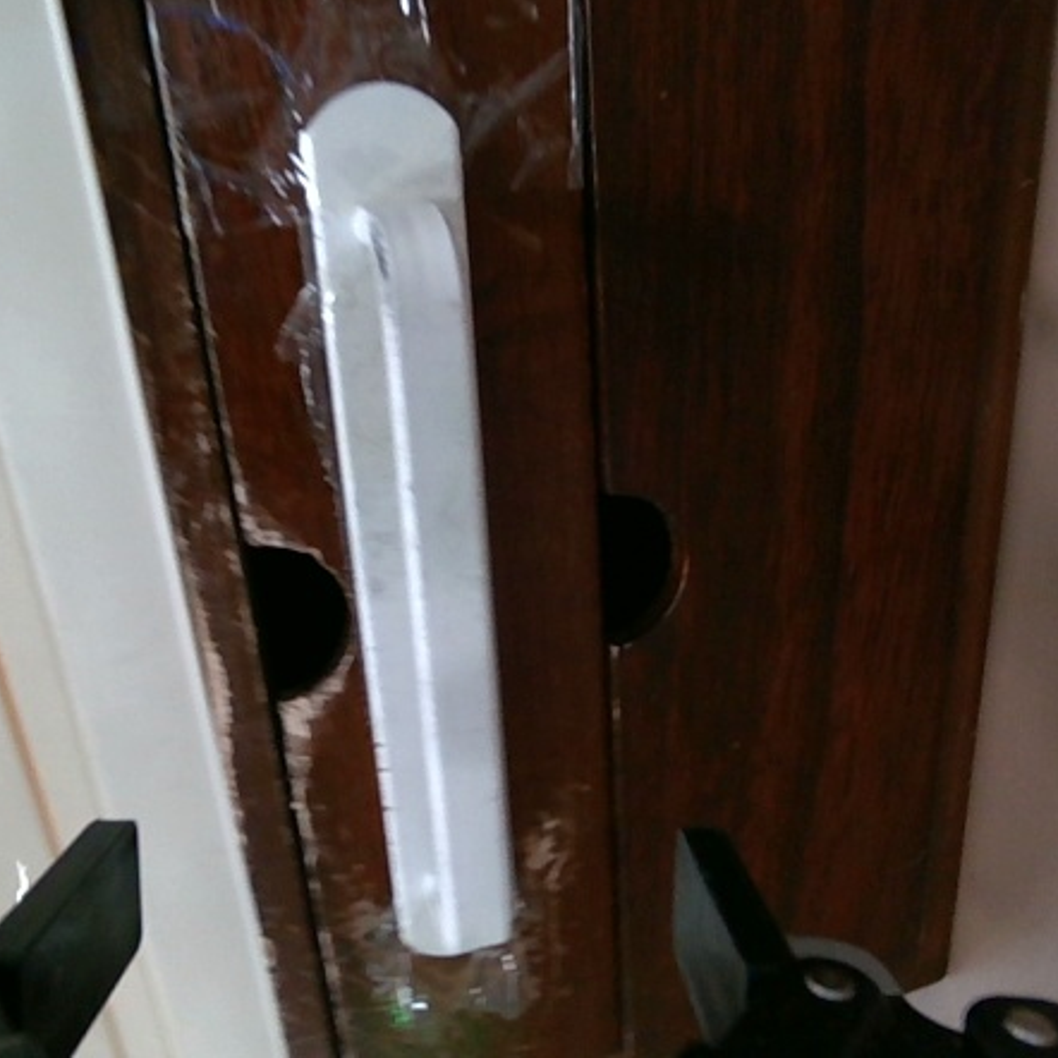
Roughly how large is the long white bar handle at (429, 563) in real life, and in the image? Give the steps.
Physical span: about 19.6 cm
Edges: (372, 85), (476, 945)
Apparent span = sqrt((476 - 372)^2 + (945 - 85)^2) = 866 px
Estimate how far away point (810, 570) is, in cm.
23.7
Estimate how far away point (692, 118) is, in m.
0.192
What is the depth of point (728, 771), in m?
0.252
